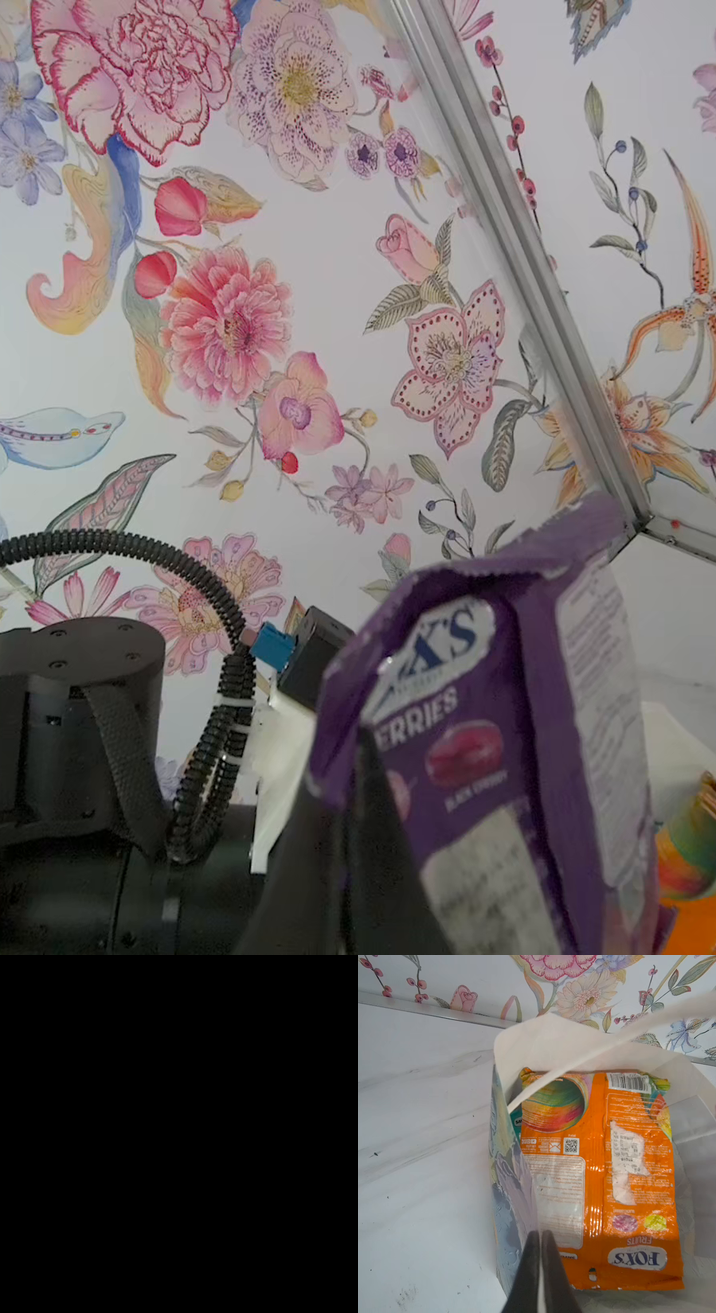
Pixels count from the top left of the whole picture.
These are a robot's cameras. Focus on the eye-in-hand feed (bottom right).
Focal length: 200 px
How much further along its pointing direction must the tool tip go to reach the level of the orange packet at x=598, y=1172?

5.5 centimeters

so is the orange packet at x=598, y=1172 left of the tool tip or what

no

